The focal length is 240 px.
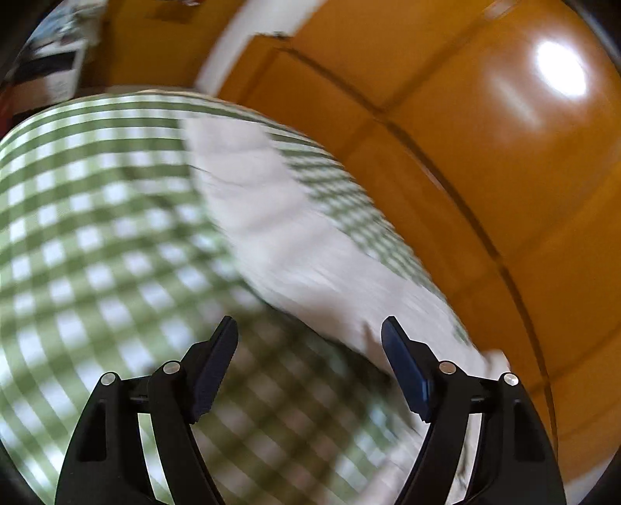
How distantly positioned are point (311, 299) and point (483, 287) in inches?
16.76

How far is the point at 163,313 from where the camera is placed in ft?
0.398

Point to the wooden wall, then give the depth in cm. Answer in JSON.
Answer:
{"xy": [485, 175], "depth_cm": 34.3}

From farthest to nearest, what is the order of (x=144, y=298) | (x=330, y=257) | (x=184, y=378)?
(x=330, y=257)
(x=144, y=298)
(x=184, y=378)

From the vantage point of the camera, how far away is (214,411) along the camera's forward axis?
11.0cm

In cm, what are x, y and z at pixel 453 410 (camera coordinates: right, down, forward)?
(4.2, 4.5, 5.1)

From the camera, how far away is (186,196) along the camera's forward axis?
0.585 feet

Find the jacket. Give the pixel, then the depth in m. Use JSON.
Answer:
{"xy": [280, 218], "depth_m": 0.224}

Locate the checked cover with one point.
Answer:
[97, 241]

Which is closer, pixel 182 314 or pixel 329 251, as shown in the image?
pixel 182 314

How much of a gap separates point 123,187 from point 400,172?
461 millimetres

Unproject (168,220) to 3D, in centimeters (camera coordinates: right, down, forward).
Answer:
(-11.2, -3.1, 15.9)

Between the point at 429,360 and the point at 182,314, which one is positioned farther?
the point at 182,314

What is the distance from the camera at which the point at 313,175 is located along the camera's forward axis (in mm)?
343

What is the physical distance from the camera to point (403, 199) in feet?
1.487

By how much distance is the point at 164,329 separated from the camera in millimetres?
116

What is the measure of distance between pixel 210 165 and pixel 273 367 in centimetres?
18.3

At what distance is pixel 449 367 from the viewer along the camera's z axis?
0.071m

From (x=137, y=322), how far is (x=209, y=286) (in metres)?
0.059

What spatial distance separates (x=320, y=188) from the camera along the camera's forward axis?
32.9cm
